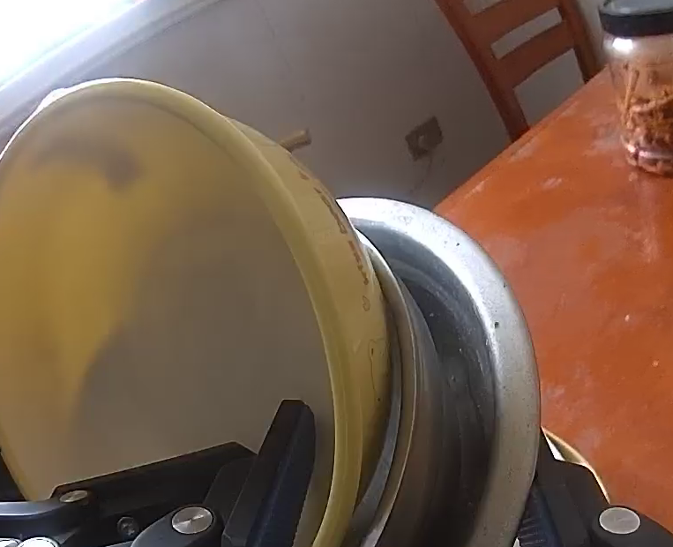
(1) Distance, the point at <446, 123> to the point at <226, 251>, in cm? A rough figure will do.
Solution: around 135 cm
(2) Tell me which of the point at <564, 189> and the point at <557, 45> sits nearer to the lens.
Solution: the point at <564, 189>
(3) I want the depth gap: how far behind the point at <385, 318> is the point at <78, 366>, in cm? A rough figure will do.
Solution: around 4 cm
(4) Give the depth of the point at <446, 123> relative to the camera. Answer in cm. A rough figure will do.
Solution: around 138 cm
